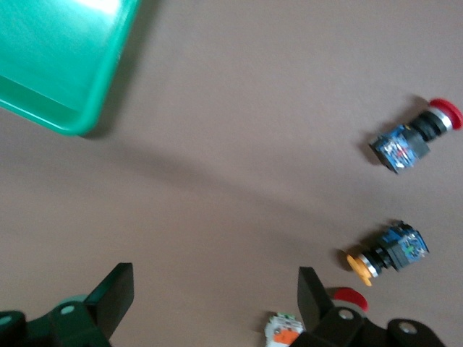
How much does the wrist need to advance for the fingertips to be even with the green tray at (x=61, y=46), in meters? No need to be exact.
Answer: 0.11
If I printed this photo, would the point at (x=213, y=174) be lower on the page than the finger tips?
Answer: no
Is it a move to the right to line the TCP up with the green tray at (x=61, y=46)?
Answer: no
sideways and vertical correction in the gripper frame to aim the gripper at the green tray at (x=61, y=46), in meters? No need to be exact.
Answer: left 0.15 and up 0.18
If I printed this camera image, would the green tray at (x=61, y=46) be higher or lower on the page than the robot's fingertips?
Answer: higher
